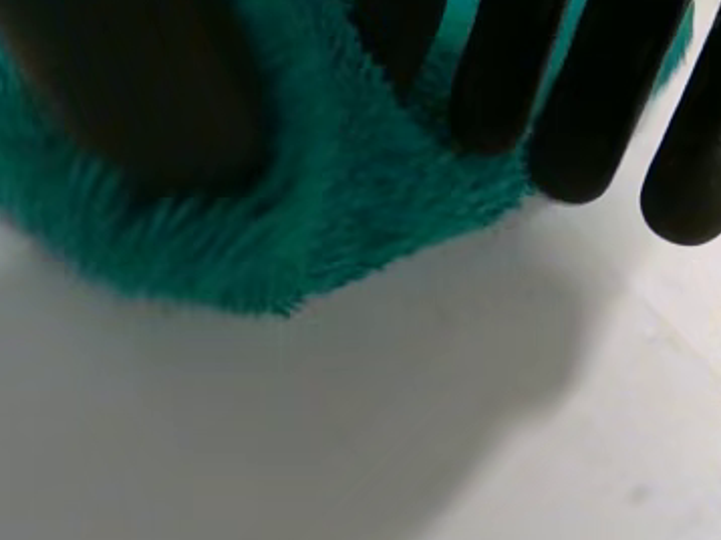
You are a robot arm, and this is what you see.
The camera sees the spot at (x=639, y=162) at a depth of 22.8 centimeters.
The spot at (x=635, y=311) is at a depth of 18.2 centimeters.
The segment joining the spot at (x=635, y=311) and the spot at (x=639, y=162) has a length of 6.5 centimeters.
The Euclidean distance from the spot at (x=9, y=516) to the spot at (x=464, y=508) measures 6.6 centimeters.
